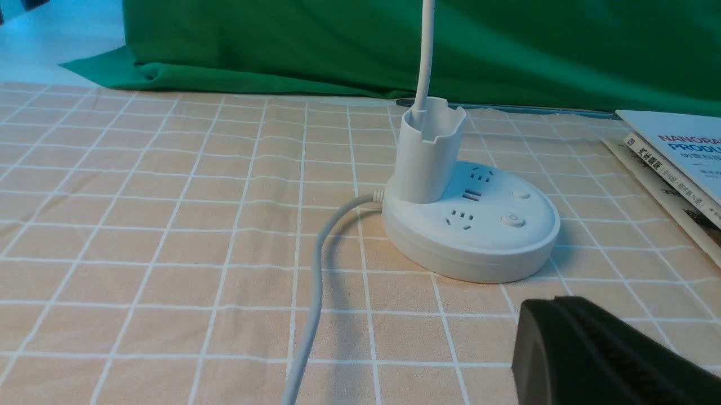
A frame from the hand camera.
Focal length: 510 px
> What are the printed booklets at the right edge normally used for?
Reading for information
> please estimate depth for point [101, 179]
42.9 cm
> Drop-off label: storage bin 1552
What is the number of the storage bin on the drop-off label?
Bin 1552
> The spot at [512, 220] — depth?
36.6 cm
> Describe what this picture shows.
A round white power strip with something plugged into it sits on a beige cloth with a white grid, with printed booklets to the right and green fabric behind.
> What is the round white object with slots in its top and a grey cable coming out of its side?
It is a power strip with several outlets.
